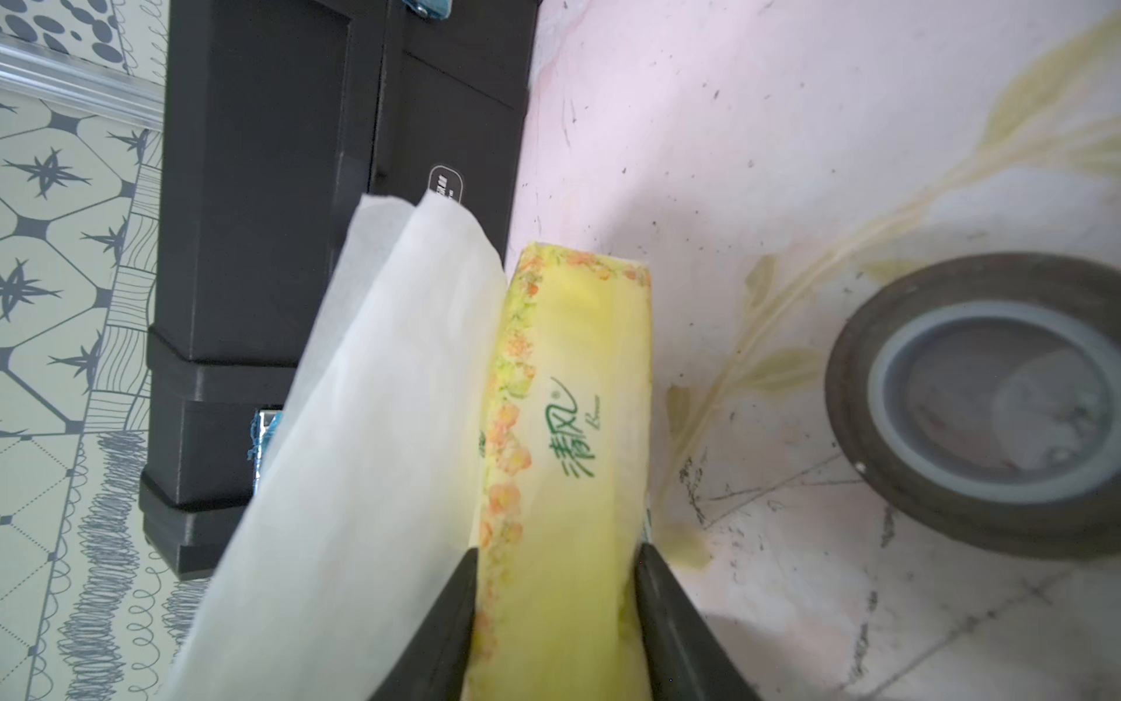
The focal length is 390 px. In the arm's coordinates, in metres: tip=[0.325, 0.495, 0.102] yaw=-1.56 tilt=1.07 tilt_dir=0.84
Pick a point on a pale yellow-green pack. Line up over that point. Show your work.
Pale yellow-green pack: at (564, 437)
Where the gripper would land: (740, 517)
Gap right in the picture ~ 0.011 m (measured in the arm's xy plane; from this camera angle, the point appears left of the landing spot)
Gap up in the picture ~ 0.030 m
Picture right, in the arm's axes = (cos(yaw), sin(yaw)) = (cos(-1.56), sin(-1.56)) = (0.011, -1.000)
Picture up, in the arm's axes = (-sin(yaw), cos(yaw)) = (1.000, 0.011)
Move = gap right * picture right + gap up * picture up = 0.011 * (0.011, -1.000) + 0.030 * (1.000, 0.011) = (0.030, -0.011) m
Goal = tip + move = (0.325, 0.495) + (0.030, -0.011) = (0.355, 0.484) m
Distance to move = sqrt(0.030**2 + (-0.011)**2) = 0.032 m
Lined up before moving (within 0.02 m)? 0.032 >= 0.02, so no
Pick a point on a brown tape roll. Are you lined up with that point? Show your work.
Brown tape roll: at (994, 401)
Where the gripper would land: (740, 517)
Gap right in the picture ~ 0.067 m
Gap up in the picture ~ 0.038 m
Picture right, in the arm's axes = (cos(yaw), sin(yaw)) = (cos(-1.56), sin(-1.56)) = (0.011, -1.000)
Picture up, in the arm's axes = (-sin(yaw), cos(yaw)) = (1.000, 0.011)
Move = gap right * picture right + gap up * picture up = 0.067 * (0.011, -1.000) + 0.038 * (1.000, 0.011) = (0.039, -0.067) m
Goal = tip + move = (0.325, 0.495) + (0.039, -0.067) = (0.364, 0.428) m
Distance to move = sqrt(0.039**2 + (-0.067)**2) = 0.078 m
Lined up (within 0.02 m)? 0.078 >= 0.02, so no
